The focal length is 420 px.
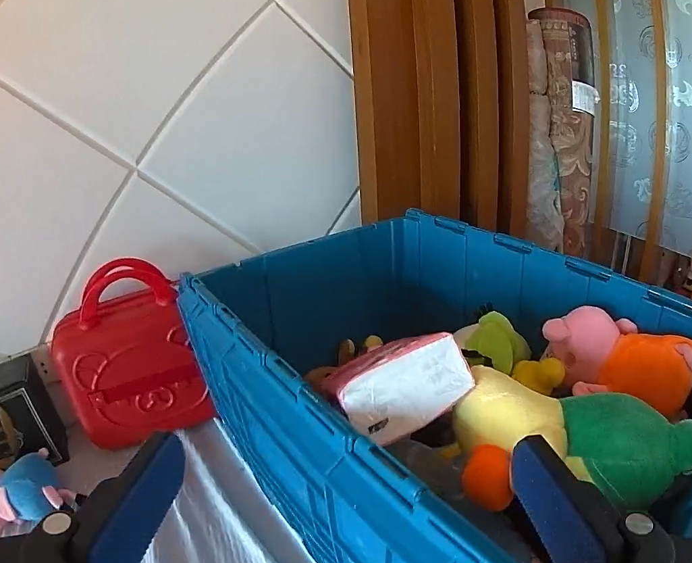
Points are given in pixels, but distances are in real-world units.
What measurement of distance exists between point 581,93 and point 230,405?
1207 mm

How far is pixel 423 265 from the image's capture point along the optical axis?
2.194 feet

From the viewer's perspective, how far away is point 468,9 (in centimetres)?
73.6

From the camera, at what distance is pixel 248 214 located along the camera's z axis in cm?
77.5

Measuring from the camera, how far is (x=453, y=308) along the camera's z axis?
0.63 meters

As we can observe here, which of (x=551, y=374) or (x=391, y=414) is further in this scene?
(x=551, y=374)

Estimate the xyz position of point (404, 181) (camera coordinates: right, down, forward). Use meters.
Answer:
(0.119, -0.204, 0.825)

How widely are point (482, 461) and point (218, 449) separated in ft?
1.59

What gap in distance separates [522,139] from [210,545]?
3.457 feet

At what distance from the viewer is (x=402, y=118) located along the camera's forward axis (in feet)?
2.54

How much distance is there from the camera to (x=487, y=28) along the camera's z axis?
0.77 metres

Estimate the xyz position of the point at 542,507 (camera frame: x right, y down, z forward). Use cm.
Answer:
(4.9, 5.4, 8.3)

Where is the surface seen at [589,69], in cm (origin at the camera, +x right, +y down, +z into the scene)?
(73.2, -66.3, 98.8)

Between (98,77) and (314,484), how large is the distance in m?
0.68

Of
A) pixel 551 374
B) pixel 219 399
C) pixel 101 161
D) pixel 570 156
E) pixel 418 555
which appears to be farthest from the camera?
pixel 570 156

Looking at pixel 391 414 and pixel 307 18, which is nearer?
pixel 391 414

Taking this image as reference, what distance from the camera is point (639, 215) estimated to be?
1141 mm

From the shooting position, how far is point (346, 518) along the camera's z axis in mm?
217

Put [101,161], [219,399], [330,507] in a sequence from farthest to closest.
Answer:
[101,161] > [219,399] > [330,507]

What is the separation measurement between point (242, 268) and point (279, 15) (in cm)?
51.5

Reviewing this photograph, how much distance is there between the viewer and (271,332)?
1.914 ft

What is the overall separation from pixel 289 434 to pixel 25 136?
63.8 cm

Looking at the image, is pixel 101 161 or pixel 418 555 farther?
pixel 101 161
